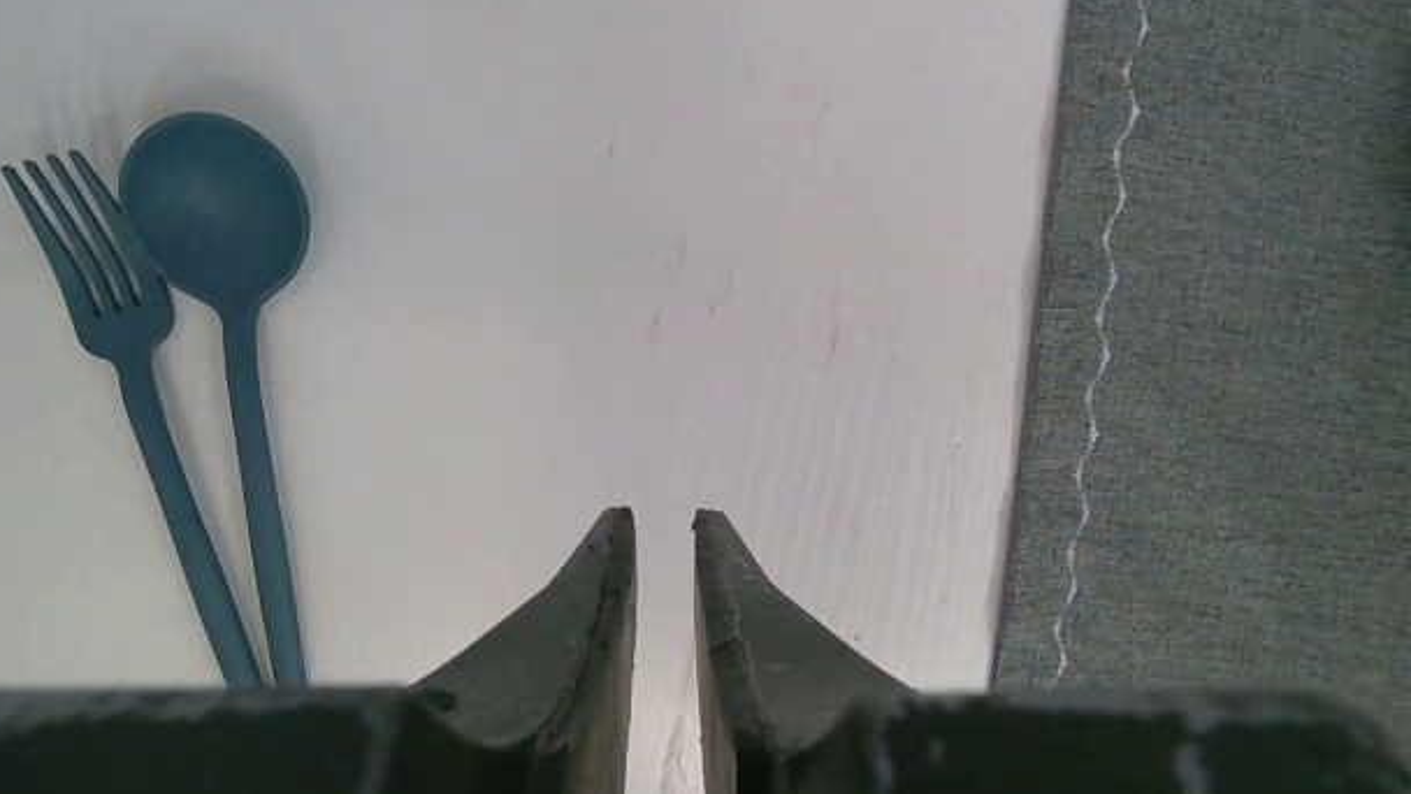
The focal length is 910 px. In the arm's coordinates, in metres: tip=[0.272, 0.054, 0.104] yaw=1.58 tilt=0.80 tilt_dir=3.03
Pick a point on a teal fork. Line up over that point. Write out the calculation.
Teal fork: at (100, 289)
Spot straight below the gripper: (624, 461)
Gap right in the picture ≈ -0.128 m
Gap up in the picture ≈ 0.046 m
Picture right, in the arm's axes = (cos(yaw), sin(yaw)) = (cos(1.58), sin(1.58)) = (-0.009, 1.000)
Picture up, in the arm's axes = (-sin(yaw), cos(yaw)) = (-1.000, -0.009)
Move = gap right × picture right + gap up × picture up = -0.128 × (-0.009, 1.000) + 0.046 × (-1.000, -0.009) = (-0.045, -0.128) m
Goal = tip + move = (0.272, 0.054) + (-0.045, -0.128) = (0.227, -0.074) m
Distance to move = √((-0.045)² + (-0.128)²) = 0.136 m
Lined up already (within 0.02 m)? 0.136 ≥ 0.02, so no
